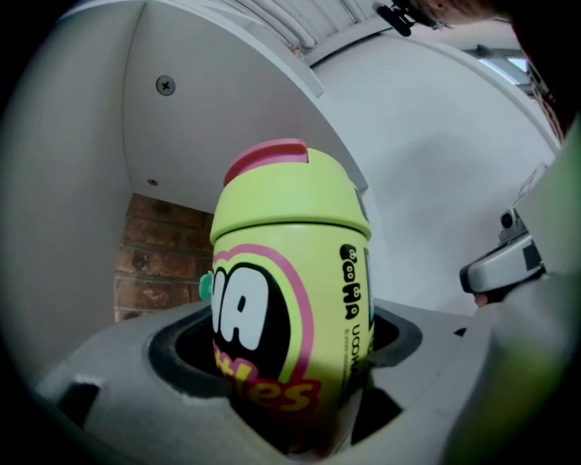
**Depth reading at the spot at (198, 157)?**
about 10.8cm

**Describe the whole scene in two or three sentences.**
A yellow-green container with a pink tab on its lid and bold black, white and pink graphics stands upright between the dark-edged parts of a grey gripper. Behind it are white panels with screws and a patch of brick. At the right, part of a person and a grey and white device can be seen.

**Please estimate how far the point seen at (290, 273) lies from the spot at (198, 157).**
about 13.5cm

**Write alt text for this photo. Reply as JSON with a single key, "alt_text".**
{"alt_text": "Fisheye view of a bright yellow-green container with a pink tab on its lid, in front of white panels and a patch of brick."}

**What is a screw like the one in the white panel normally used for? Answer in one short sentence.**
It is used to fasten parts together.

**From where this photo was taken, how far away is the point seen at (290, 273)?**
about 5.9cm

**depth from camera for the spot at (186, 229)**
about 26.5cm

